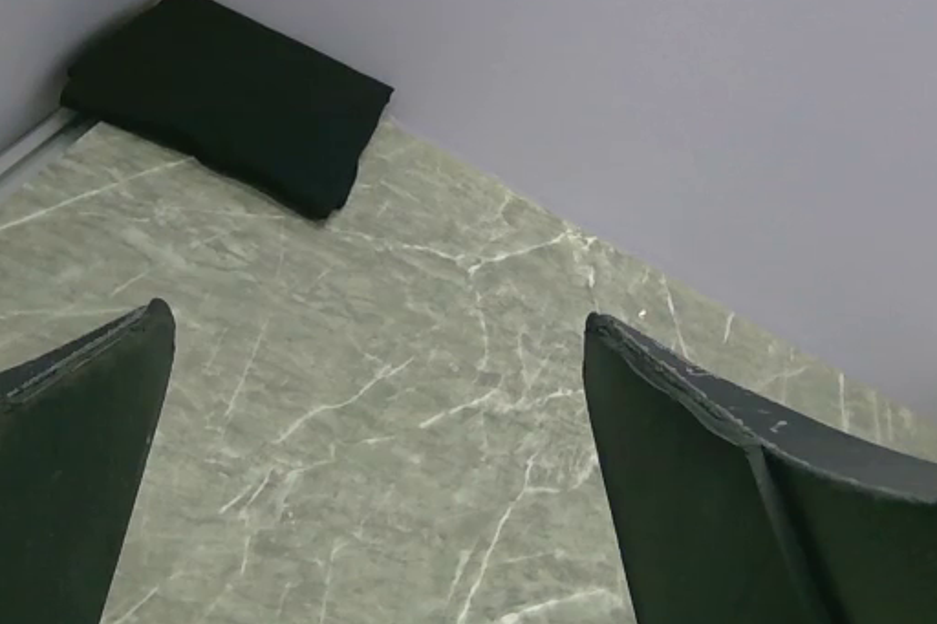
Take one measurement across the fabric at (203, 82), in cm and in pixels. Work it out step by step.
Real size ≈ 23.0 cm
Edge pixels: (107, 38), (359, 155)
Size in the image = sqrt((359 - 107)^2 + (155 - 38)^2) = 278 px
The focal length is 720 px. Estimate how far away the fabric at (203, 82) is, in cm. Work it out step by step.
Distance from the camera = focal length * real size / size in the image = 720 * 23.0 / 278 = 59.6 cm
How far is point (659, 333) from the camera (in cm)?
68.8
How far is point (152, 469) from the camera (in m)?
0.381
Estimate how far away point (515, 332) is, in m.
0.595
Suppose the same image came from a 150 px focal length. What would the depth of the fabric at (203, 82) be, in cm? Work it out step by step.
Distance from the camera = focal length * real size / size in the image = 150 * 23.0 / 278 = 12.4 cm
